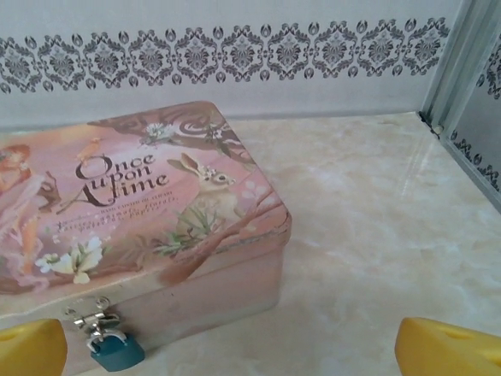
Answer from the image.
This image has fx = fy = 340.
* **move to the padlock in tool frame:** left: 7 cm, down: 9 cm, forward: 7 cm
* **the pink tin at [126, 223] separation from fingertips:** 13 cm
